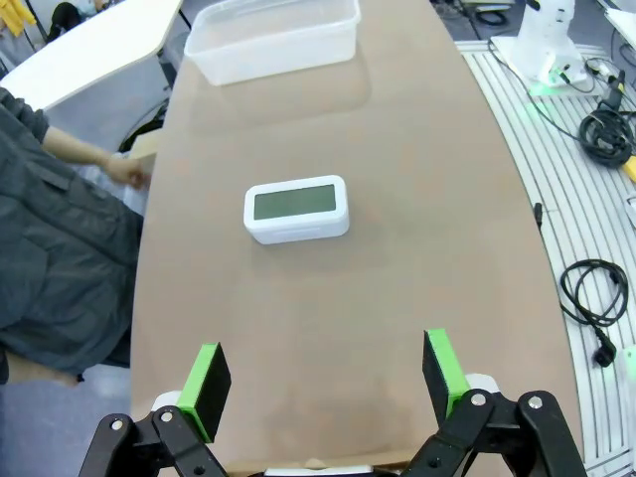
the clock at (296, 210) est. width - 80 mm
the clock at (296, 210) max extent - 136 mm
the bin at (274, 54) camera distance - 587 mm
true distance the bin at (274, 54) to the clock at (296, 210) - 329 mm
